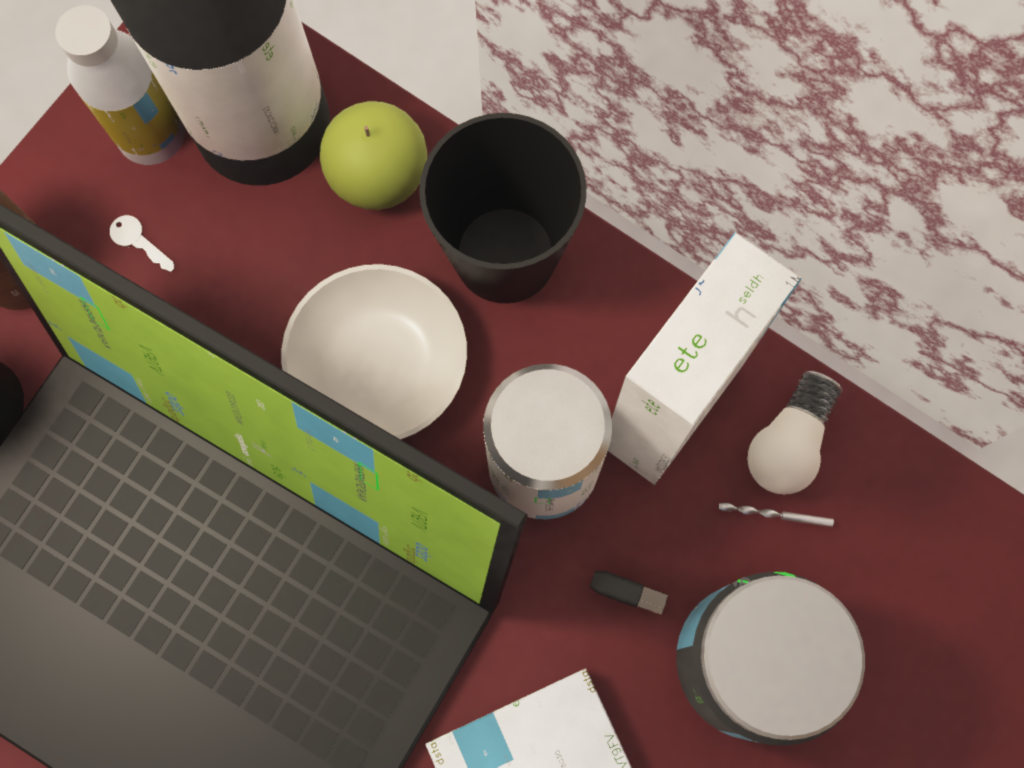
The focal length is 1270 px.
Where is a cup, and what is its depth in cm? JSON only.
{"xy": [503, 202], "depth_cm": 79.1}
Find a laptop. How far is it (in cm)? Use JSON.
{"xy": [219, 549], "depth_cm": 74.1}
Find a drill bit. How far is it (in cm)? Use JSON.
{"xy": [783, 515], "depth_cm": 75.1}
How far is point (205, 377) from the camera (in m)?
0.630
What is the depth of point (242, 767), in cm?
71.3
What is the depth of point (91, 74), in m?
0.707
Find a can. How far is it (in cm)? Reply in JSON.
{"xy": [546, 439], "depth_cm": 64.4}
